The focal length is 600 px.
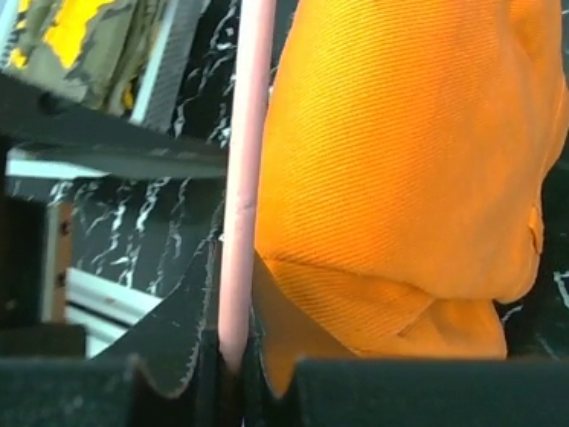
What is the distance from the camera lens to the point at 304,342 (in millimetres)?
83

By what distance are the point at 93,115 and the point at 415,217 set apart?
4.13 inches

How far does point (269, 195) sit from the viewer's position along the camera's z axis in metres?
0.17

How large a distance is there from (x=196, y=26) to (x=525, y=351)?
1.658 ft

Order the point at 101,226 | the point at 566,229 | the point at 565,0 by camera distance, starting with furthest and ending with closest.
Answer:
1. the point at 101,226
2. the point at 565,0
3. the point at 566,229

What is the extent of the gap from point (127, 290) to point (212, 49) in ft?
0.99

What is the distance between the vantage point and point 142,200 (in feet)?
2.22

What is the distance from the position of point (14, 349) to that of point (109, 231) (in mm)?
496

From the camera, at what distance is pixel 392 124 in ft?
0.55

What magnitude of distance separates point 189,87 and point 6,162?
528 mm

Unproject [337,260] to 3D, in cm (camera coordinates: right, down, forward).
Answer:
(1.4, 1.2, 16.4)

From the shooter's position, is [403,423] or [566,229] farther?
[566,229]

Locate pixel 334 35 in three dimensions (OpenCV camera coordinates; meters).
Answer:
(0.014, -0.051, 0.171)

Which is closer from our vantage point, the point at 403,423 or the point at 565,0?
the point at 403,423

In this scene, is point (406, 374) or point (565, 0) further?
point (565, 0)

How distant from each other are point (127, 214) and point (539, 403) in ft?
2.20

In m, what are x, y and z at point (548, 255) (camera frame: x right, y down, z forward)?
(0.215, 0.033, 0.509)

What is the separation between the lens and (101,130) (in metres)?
0.19

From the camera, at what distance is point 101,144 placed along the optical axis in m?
0.19

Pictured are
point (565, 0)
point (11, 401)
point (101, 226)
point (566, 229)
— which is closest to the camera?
point (11, 401)

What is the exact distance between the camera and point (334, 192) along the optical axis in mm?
164

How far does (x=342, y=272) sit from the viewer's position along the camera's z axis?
0.543 feet

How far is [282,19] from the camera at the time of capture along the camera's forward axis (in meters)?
0.68
